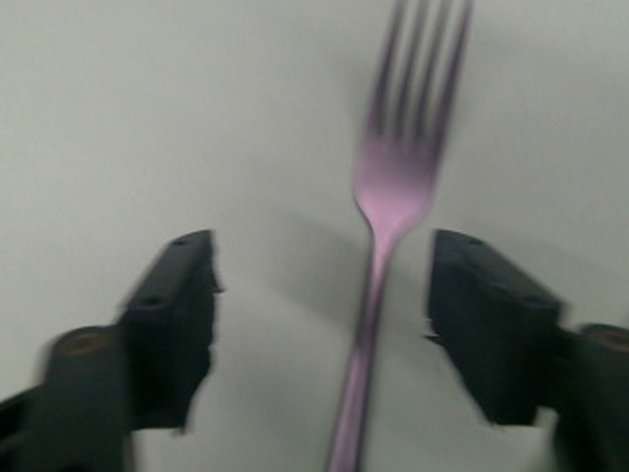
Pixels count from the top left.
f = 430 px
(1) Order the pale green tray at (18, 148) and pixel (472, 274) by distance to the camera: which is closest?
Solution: Pixel (472, 274) is closer to the camera.
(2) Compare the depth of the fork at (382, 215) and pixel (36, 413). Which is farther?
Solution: It would be the fork at (382, 215).
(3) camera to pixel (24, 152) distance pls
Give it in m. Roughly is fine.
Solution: It's about 0.14 m away.
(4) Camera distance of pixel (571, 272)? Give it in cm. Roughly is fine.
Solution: Depth: 13 cm.
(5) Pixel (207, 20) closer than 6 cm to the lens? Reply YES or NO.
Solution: NO
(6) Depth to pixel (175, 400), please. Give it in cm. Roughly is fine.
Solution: Estimated at 7 cm.
